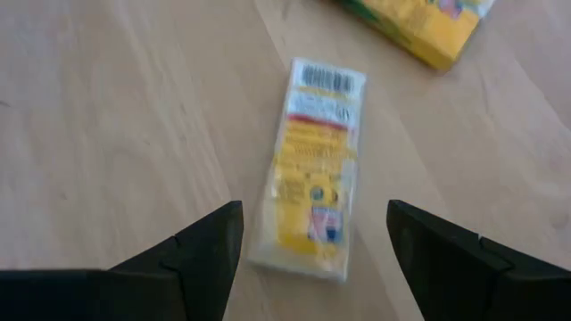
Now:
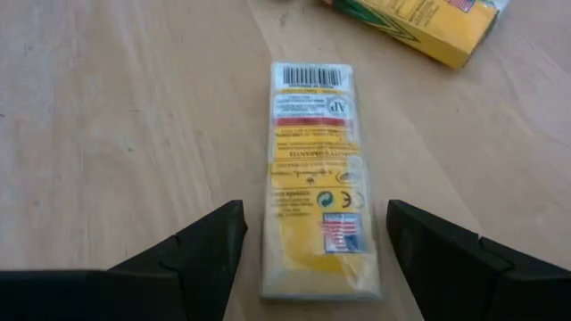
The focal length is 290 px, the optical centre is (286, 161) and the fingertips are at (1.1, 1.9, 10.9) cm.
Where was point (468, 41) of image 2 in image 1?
[454, 46]
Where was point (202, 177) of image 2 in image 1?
[218, 170]
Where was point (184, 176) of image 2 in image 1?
[201, 168]
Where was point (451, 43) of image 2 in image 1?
[440, 48]
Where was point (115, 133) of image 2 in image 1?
[129, 127]
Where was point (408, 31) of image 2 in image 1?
[402, 33]
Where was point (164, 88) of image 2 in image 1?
[173, 82]
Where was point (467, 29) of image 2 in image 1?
[454, 36]
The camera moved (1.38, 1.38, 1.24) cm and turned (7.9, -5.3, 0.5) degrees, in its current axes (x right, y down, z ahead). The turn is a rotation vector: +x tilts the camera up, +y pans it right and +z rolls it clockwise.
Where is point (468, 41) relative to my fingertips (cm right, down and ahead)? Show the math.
In image 1: (454, 46)
Lens distortion: small
Without the rotation = (454, 46) rotated by (-7.9, 5.3, -0.5) degrees = (482, 83)
Shift in y = 83 - 41 = 42 px
Pixels from centre = 83 - 161 = -78 px
Depth = (focal length · move down - pixels from centre · move ahead) / shift = (290 · 1.38 - (-78) · 1.24) / 42 = (400.2 - (-96.72)) / 42 = 496.92 / 42 = 11.8 cm
Right of the camera ≈ 7.5 cm
Down from the camera ≈ -5.0 cm
From the fingertips = (right, down, depth) - fingertips = (7.5, -5.0, 11.8) - (1.1, 1.9, 10.9) = (6.4, -6.9, 0.9) cm
Would closing now pinch that exact spot? no
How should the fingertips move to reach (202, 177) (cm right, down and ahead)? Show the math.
In image 1: (218, 170)
Lens distortion: small
Without the rotation = (218, 170) rotated by (-7.9, 5.3, -0.5) degrees = (245, 210)
Shift in x = 245 - 202 = 43 px
Pixels from centre = 245 - 286 = -41 px
Depth = (focal length · move right - pixels from centre · move ahead) / shift = (290 · 1.38 - (-41) · 1.24) / 43 = (400.2 - (-50.84)) / 43 = 451.04 / 43 = 10.5 cm
Right of the camera = (x - centre x) · depth / focal length = (202 - 286) · 10.5 / 290 = -3.0 cm
Down from the camera = (y - centre y) · depth / focal length = (177 - 161) · 10.5 / 290 = 0.6 cm
From the fingertips = (right, down, depth) - fingertips = (-3.0, 0.6, 10.5) - (1.1, 1.9, 10.9) = (-4.1, -1.3, -0.4) cm
Would closing now pinch that exact spot? maybe
